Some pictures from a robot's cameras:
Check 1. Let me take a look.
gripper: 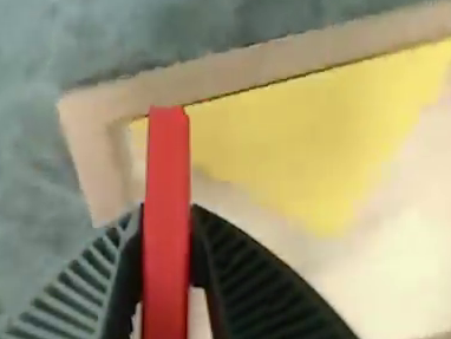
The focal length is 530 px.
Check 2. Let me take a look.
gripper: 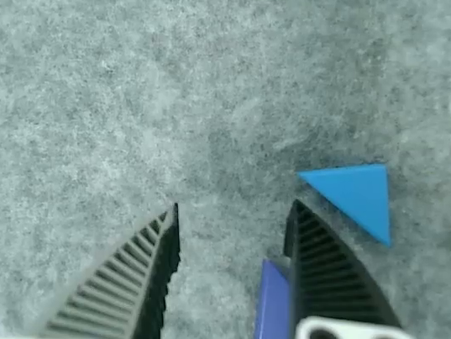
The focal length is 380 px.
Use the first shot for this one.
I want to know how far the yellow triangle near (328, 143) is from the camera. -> Seen from the camera, the yellow triangle near (328, 143) lies at a depth of 5.6 in.
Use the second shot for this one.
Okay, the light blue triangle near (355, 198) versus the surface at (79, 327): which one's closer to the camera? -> In the depth comparison of the light blue triangle near (355, 198) and the surface at (79, 327), the closer one is the surface at (79, 327).
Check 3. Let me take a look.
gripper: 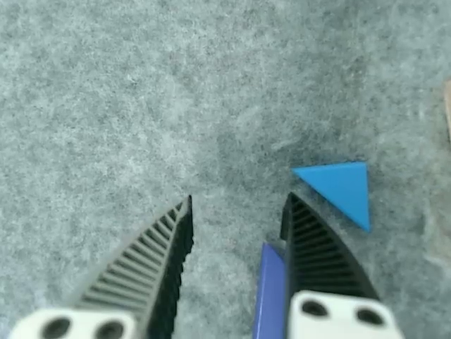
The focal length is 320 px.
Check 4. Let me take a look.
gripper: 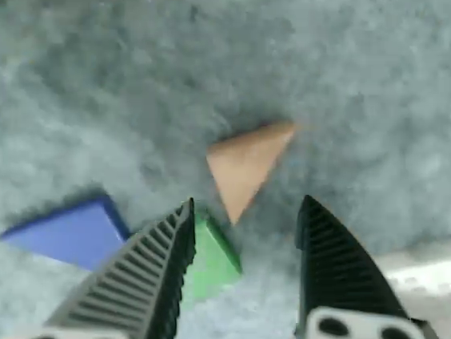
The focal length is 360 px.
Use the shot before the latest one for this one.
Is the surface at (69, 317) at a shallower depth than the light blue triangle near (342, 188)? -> Yes.
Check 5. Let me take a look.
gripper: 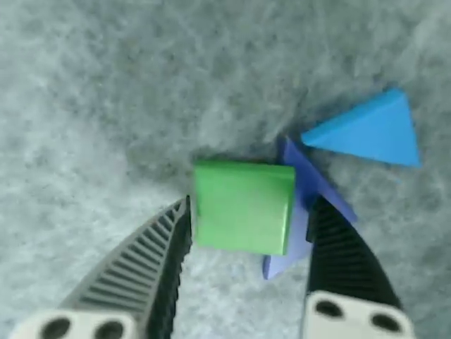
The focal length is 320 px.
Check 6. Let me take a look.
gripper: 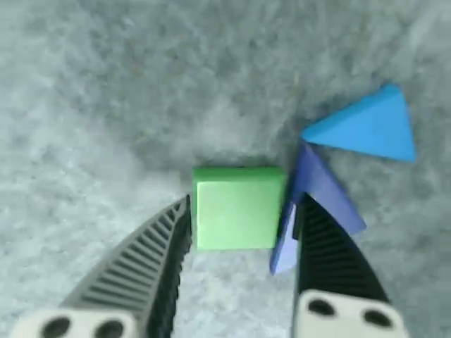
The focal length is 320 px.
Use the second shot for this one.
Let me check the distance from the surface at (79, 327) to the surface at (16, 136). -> Measured in 3D, the distance from the surface at (79, 327) to the surface at (16, 136) is 4.5 in.
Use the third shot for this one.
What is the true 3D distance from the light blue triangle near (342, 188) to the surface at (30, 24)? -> The light blue triangle near (342, 188) and the surface at (30, 24) are 7.0 in apart.
